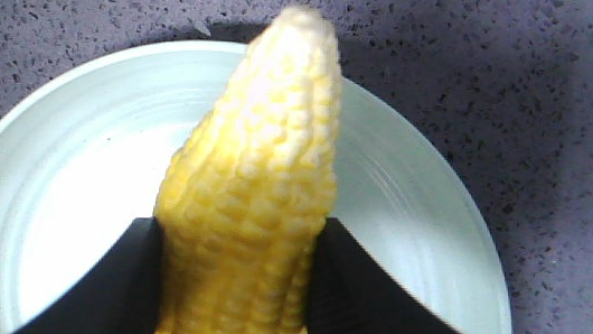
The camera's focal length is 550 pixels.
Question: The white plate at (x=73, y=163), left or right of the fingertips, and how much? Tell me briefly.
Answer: 5.9 cm left.

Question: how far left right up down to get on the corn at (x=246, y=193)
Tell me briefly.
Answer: 0.2 cm right and 2.1 cm up to line up with the corn at (x=246, y=193).

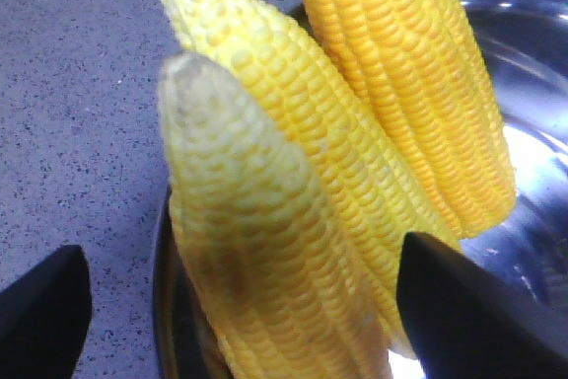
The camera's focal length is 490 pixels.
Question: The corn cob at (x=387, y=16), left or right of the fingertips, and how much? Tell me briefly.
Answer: 4.5 cm right.

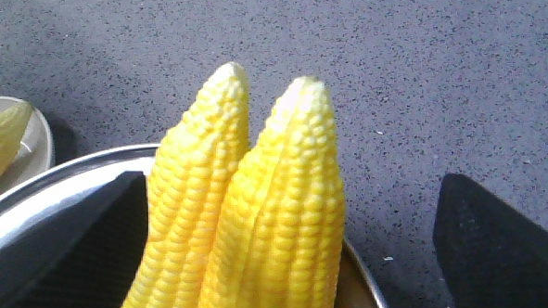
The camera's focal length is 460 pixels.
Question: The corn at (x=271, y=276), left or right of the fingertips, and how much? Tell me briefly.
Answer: 0.8 cm left.

